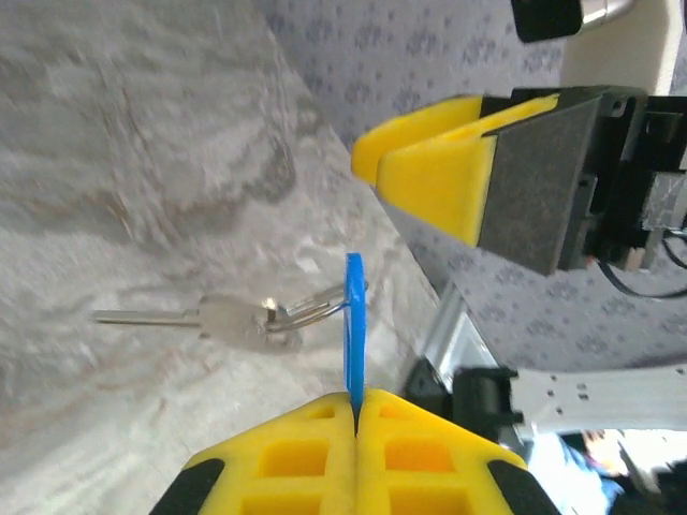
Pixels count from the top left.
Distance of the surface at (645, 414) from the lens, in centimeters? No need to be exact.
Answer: 39 centimeters.
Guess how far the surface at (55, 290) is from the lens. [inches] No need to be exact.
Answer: 12 inches.
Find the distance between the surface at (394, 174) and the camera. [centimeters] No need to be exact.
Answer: 14 centimeters.
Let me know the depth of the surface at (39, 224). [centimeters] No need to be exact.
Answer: 31 centimeters.
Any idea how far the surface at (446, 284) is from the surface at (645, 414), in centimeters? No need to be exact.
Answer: 41 centimeters.
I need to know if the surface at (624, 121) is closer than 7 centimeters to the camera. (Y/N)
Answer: N.
